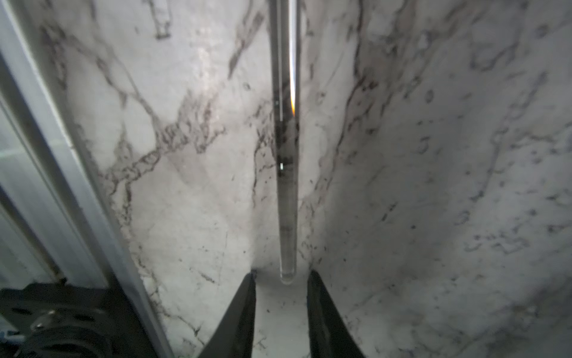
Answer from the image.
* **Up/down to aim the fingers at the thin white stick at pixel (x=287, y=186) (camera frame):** up
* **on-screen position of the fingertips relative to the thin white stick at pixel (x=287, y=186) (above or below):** below
